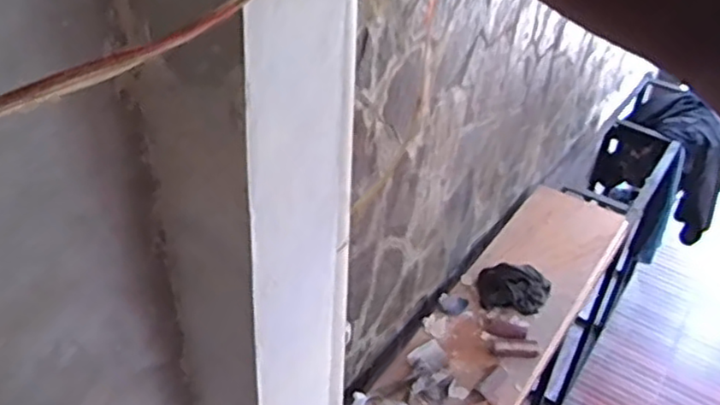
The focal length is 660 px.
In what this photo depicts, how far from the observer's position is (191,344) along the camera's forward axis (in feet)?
3.078

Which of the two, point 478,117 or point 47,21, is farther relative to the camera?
point 478,117

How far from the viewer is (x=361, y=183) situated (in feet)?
3.777

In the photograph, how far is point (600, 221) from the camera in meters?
2.128

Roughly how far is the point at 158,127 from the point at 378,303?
2.851 feet

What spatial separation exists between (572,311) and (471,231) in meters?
0.346

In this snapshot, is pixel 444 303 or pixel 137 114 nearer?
pixel 137 114

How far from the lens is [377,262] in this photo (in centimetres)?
136.5

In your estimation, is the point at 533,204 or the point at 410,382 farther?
the point at 533,204

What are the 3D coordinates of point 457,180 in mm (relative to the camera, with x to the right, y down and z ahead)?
(232, -52, 1554)

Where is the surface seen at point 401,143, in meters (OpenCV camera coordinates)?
(0.077, -0.109, 1.219)

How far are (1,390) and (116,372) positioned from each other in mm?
159

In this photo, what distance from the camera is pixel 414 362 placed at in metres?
1.574

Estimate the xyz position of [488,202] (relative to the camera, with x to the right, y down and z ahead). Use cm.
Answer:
(37.0, -0.1, 188.5)

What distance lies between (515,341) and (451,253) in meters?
0.285

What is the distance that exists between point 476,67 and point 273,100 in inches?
34.64

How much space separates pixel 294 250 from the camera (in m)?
0.804

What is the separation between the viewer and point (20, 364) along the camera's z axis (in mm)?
713

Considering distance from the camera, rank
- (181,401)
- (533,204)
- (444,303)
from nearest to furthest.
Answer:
1. (181,401)
2. (444,303)
3. (533,204)

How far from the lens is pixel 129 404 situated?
2.925 ft

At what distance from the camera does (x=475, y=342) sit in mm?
1655

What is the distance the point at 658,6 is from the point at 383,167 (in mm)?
871

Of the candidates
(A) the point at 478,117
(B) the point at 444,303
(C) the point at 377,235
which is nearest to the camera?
(C) the point at 377,235
